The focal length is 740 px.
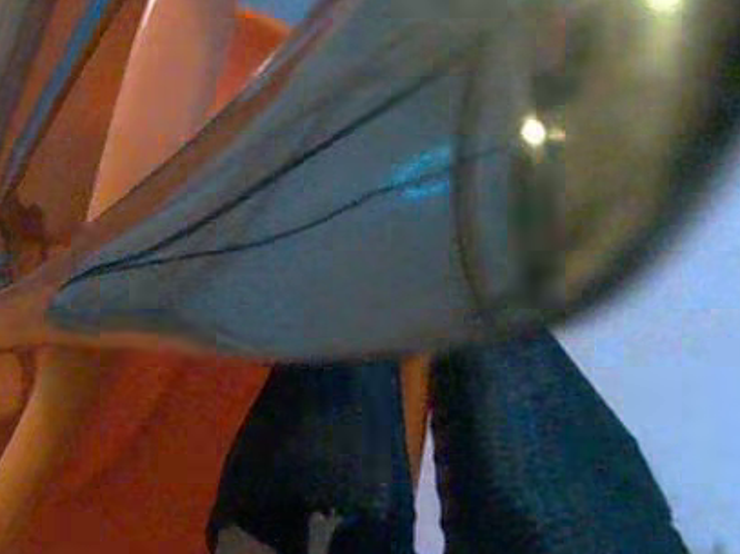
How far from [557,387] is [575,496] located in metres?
0.012

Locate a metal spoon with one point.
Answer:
(479, 148)

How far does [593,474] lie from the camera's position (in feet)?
0.207

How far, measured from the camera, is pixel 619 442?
0.071 meters

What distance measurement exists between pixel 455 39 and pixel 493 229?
2.1cm

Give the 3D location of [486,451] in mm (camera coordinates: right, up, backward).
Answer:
(10, -15, -66)

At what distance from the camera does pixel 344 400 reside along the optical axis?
0.228 feet

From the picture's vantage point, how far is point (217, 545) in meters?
0.063

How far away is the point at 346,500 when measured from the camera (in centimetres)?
6.3

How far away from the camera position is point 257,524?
0.206 feet

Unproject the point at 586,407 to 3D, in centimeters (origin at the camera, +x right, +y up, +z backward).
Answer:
(2.0, -1.2, -7.1)

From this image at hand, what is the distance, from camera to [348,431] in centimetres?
6.7

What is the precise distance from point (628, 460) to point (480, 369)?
0.015 metres

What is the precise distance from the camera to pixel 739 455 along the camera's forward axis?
0.393 ft
